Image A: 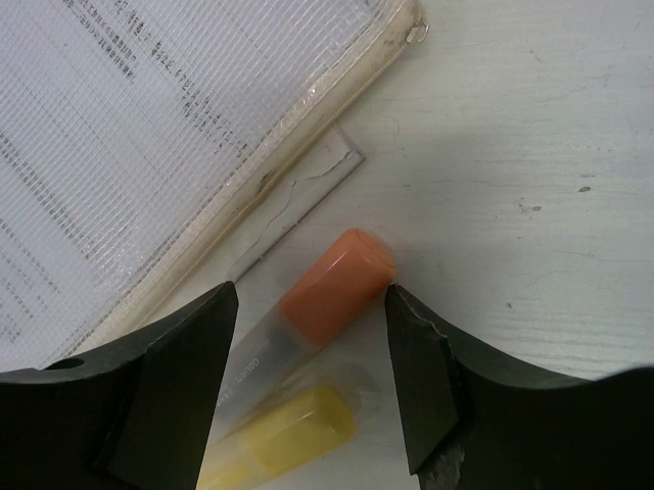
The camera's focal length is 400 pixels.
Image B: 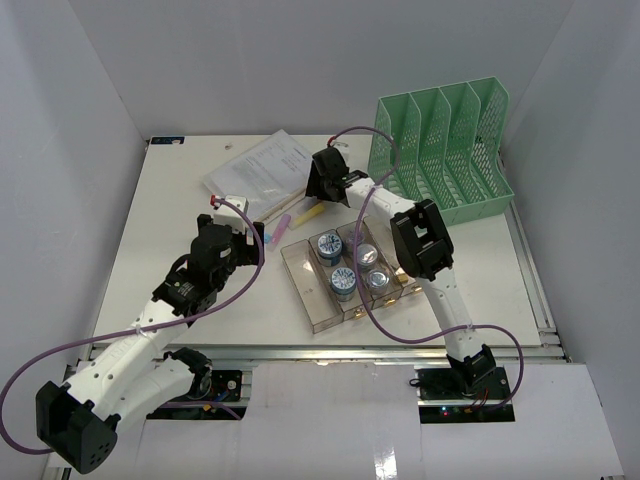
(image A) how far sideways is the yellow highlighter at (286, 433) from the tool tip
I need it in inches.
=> 0.3 inches left.
